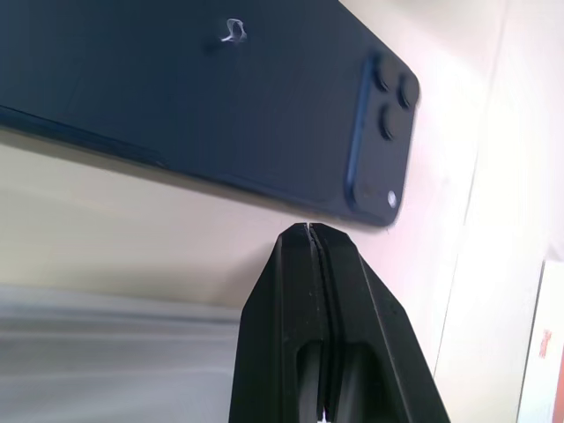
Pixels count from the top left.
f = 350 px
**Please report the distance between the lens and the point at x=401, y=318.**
64 millimetres

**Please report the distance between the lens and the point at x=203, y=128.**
100 millimetres

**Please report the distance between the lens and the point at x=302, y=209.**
135 millimetres

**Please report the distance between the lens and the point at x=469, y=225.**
233 millimetres

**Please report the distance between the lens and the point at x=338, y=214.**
143 millimetres

